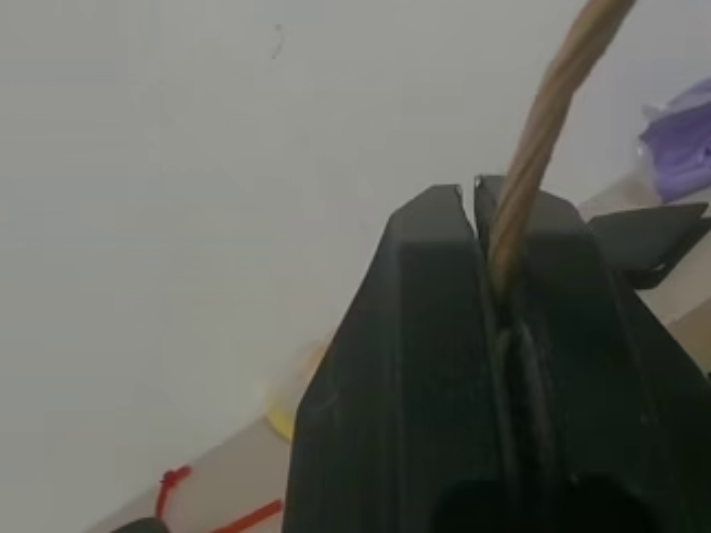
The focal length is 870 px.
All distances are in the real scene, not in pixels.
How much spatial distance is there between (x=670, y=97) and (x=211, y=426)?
0.503 m

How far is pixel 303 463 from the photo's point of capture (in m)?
0.067

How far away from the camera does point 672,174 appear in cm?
65.7

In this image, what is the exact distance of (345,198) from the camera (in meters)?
0.674

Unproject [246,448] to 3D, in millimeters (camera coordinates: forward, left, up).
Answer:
(609, 73, -123)

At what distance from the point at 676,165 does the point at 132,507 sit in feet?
1.545

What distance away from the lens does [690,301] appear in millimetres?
498

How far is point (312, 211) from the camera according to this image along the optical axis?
66.4 centimetres

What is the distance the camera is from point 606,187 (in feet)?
2.497

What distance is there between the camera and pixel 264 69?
0.650 metres

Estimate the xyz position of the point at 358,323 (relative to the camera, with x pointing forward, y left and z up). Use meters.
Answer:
(0.072, 0.000, -0.005)

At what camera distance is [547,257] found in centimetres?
7.1

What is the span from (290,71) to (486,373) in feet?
2.029

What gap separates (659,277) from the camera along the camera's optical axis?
53.9cm

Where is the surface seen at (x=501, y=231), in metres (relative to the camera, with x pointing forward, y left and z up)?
(0.073, -0.012, 0.003)
